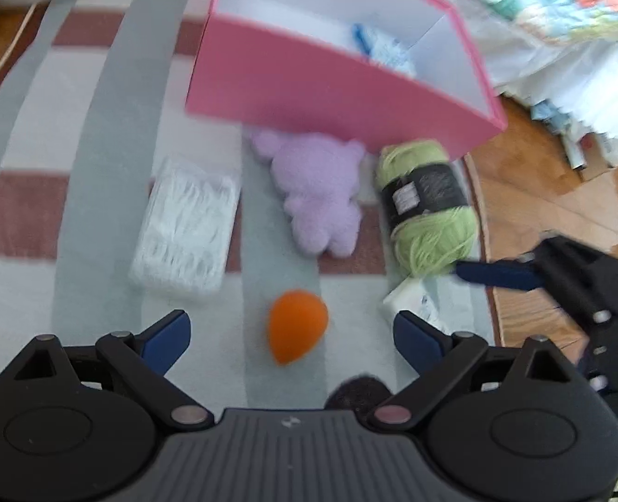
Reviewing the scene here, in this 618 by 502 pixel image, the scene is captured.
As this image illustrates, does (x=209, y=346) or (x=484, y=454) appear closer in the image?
(x=484, y=454)

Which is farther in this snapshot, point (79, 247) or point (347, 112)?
point (347, 112)

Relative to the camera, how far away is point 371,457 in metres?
0.049

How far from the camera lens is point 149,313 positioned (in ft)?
0.693

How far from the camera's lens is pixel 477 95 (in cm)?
31.5

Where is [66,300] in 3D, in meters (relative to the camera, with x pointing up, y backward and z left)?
(-0.035, -0.187, 0.159)

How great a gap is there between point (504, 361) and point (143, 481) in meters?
0.096

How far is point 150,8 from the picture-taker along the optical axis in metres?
0.273

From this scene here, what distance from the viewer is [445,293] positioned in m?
0.337

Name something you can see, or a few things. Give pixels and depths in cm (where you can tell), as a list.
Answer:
- black label (427, 207): 27.1 cm
- orange egg-shaped sponge (297, 325): 22.6 cm
- pink box (332, 92): 24.5 cm
- white packet (413, 302)
- lilac plush toy (318, 191): 25.7 cm
- blue-white packet (387, 52): 36.6 cm

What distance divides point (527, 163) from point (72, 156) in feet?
2.261

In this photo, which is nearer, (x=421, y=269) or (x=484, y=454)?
(x=484, y=454)

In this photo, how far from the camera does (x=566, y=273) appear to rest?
0.160 metres

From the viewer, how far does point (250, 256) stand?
255 mm

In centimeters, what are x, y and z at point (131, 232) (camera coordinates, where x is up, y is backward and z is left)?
(1.2, -21.9, 12.4)

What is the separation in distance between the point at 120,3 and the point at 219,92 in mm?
193

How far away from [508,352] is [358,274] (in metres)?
0.206

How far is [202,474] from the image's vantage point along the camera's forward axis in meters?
0.043
